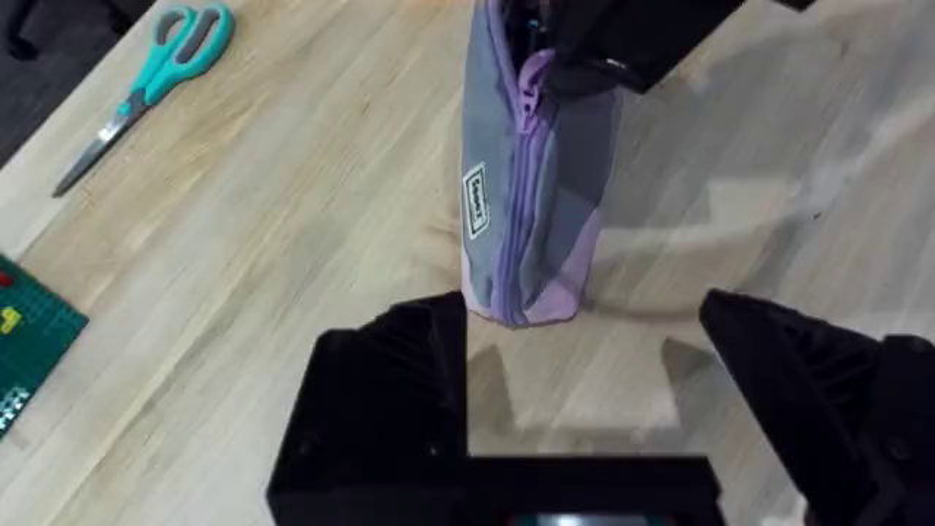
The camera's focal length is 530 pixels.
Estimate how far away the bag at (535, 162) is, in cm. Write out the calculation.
True span ≈ 14.6 cm
Edge pixels: (520, 327), (546, 49)
Span in pixels = sqrt((546 - 520)^2 + (327 - 49)^2) = 279 px
Distance from the camera = focal length * true span / span in pixels = 530 * 14.6 / 279 = 27.7 cm
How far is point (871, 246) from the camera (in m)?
0.300
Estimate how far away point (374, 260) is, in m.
0.358
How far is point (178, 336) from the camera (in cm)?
36.8
